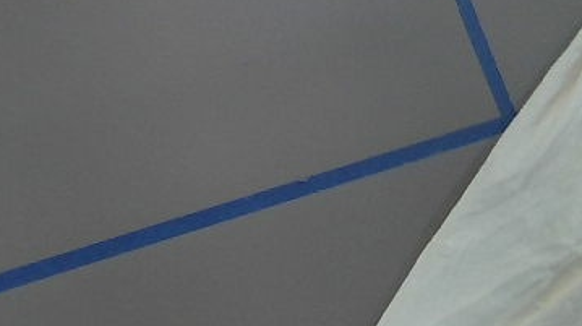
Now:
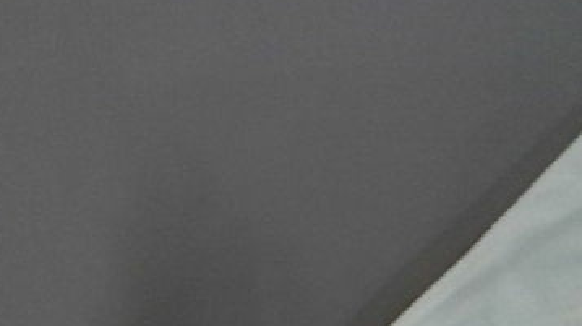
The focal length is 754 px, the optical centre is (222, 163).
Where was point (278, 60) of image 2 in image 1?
out of view
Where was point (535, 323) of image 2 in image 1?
out of view
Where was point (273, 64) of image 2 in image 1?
out of view
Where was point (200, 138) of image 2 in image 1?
out of view
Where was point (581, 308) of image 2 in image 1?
out of view
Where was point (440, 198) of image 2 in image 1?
out of view
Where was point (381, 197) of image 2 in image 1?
out of view
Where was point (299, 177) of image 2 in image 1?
out of view
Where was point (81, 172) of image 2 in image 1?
out of view
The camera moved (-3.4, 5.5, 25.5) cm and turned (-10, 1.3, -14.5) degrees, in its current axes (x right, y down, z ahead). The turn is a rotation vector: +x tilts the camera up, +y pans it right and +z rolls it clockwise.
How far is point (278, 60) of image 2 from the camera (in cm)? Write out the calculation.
In image 1: out of view, so can't triangulate
Estimated depth ≈ 16.0 cm
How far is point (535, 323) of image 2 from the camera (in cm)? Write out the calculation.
In image 1: out of view, so can't triangulate
Estimated depth ≈ 16.6 cm
